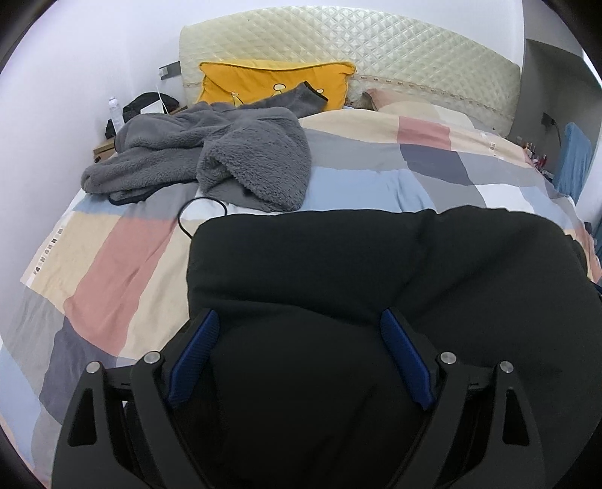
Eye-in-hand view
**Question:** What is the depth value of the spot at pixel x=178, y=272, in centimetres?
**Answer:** 26.9 centimetres

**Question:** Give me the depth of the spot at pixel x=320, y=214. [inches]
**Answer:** 5.9 inches

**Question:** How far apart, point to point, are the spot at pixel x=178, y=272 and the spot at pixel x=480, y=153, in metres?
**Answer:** 0.802 metres

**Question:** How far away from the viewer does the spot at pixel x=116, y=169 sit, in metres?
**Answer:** 0.371 metres

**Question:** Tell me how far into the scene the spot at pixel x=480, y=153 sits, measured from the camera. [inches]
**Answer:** 19.6 inches

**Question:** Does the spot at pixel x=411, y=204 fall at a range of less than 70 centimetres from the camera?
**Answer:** Yes

